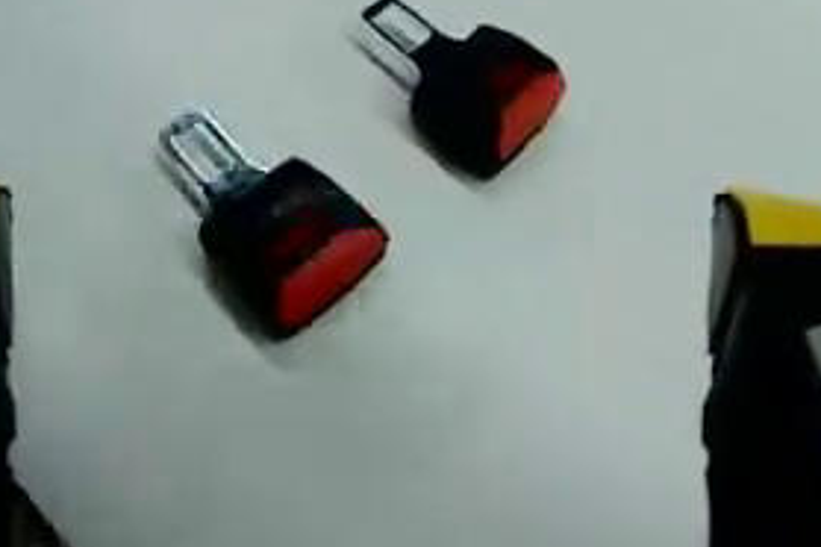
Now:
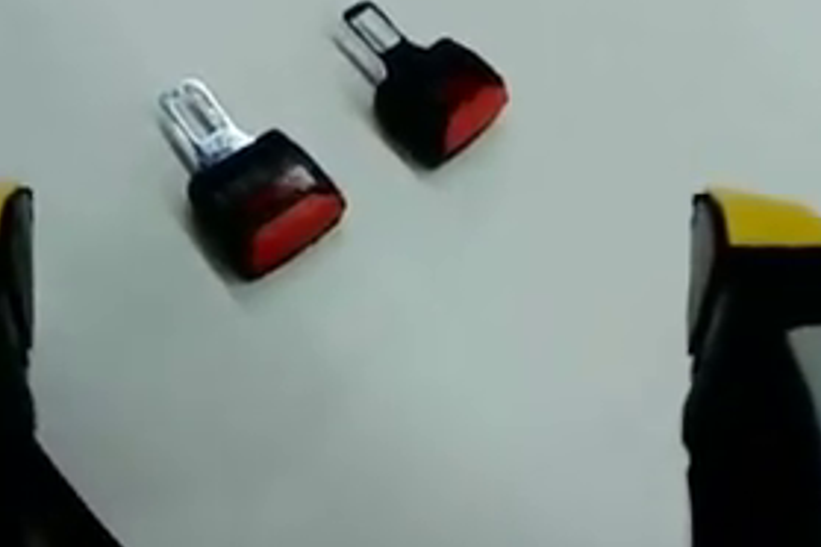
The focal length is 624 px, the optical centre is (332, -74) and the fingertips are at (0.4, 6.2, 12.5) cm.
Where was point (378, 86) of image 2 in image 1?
[412, 91]
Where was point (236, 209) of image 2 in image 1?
[259, 256]
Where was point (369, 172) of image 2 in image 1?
[412, 190]
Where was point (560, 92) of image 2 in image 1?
[618, 71]
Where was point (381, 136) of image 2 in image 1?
[422, 147]
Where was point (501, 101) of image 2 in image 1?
[558, 90]
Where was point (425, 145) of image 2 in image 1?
[475, 154]
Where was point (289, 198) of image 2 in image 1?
[320, 237]
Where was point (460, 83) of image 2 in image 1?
[508, 76]
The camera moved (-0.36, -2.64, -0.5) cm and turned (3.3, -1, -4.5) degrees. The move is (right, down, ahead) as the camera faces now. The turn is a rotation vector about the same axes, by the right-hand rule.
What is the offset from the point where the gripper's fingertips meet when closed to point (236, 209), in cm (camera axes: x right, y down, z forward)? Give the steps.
Same point in image 1: (259, 256)
Lens distortion: too large to triangulate
Depth: about 20.9 cm
Right of the camera: about -3.5 cm
Down from the camera: about 10.3 cm
From the fingertips = (right, down, depth) - fingertips = (-3.5, 10.3, 20.9) - (0.4, 6.2, 12.5) = (-3.9, 4.1, 8.4) cm
Would the fingertips close on that exact spot? no
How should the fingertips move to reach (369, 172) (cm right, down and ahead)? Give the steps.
Same point in image 1: (412, 190)
Lens distortion: too large to triangulate
Depth: about 25.6 cm
Right of the camera: about 1.6 cm
Down from the camera: about 10.7 cm
From the fingertips = (right, down, depth) - fingertips = (1.6, 10.7, 25.6) - (0.4, 6.2, 12.5) = (1.2, 4.5, 13.1) cm
Would the fingertips close on that exact spot? no
